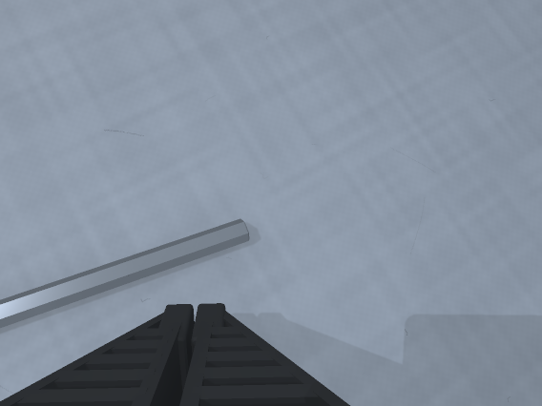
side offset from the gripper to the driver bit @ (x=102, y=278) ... left by 0.03 m
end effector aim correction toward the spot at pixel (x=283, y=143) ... right by 0.03 m and up by 0.04 m
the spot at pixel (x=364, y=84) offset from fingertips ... right by 0.06 m, up by 0.06 m and forward by 0.07 m
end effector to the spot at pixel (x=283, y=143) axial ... 0.05 m
